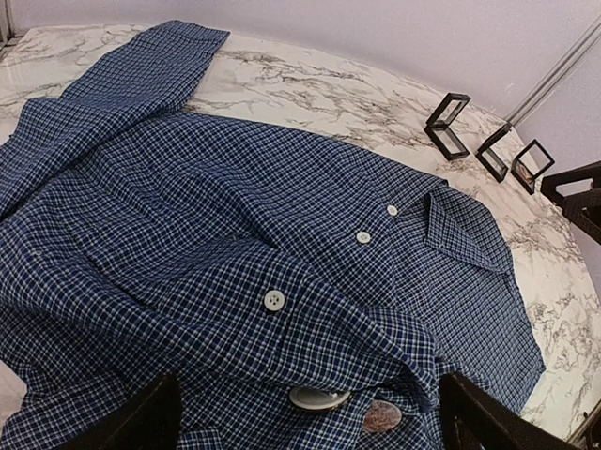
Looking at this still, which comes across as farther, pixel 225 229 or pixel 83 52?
pixel 83 52

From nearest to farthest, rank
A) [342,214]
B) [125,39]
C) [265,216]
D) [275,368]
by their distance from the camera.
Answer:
1. [275,368]
2. [265,216]
3. [342,214]
4. [125,39]

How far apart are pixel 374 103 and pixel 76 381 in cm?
50.5

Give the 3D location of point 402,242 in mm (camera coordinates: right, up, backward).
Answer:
(101, -12, -324)

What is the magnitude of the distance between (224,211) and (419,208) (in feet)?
0.753

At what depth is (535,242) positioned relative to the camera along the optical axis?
463 millimetres

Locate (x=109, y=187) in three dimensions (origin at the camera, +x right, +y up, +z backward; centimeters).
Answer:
(-17.0, 3.8, -23.5)

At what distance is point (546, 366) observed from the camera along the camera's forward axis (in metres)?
0.328

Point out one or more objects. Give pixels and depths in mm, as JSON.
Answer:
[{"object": "pale disc", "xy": [319, 398], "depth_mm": 181}]

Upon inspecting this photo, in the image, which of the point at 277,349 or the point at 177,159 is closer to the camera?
the point at 277,349

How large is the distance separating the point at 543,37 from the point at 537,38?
0.064 ft

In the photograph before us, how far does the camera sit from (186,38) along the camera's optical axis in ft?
1.240

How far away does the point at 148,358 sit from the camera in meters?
0.189

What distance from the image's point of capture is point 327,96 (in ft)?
1.406

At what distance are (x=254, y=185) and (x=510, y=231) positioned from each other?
0.410m

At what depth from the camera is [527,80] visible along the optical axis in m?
0.625

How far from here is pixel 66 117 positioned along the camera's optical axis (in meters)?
0.228

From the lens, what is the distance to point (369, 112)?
447 mm
